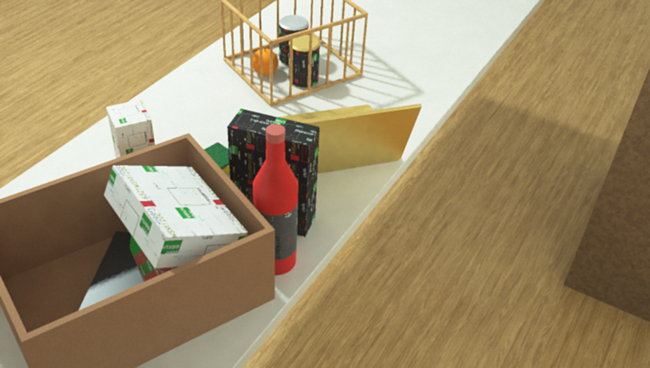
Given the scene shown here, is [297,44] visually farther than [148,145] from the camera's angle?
Yes

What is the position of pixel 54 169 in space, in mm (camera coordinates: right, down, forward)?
(-562, -31, 1498)

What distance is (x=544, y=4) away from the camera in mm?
3742

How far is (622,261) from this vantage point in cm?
212.0

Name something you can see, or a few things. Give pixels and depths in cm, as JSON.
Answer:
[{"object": "bottle", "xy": [278, 198], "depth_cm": 118.3}]

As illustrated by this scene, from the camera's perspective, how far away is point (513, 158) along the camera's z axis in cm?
276.9

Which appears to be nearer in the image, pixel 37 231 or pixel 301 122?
pixel 37 231

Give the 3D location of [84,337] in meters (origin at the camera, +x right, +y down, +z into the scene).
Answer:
(-0.346, 0.221, 1.039)

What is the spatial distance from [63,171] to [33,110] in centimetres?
152.3

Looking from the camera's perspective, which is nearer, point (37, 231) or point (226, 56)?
point (37, 231)

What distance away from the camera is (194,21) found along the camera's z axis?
3.456m

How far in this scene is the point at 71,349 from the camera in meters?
1.038

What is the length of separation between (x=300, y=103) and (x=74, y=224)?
635mm

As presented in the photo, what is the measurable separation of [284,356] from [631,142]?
1.106 meters

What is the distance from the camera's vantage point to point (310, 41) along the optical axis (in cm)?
164.8

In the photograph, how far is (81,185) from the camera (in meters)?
1.247

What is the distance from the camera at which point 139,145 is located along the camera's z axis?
4.425ft

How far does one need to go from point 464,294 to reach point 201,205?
127.1 centimetres
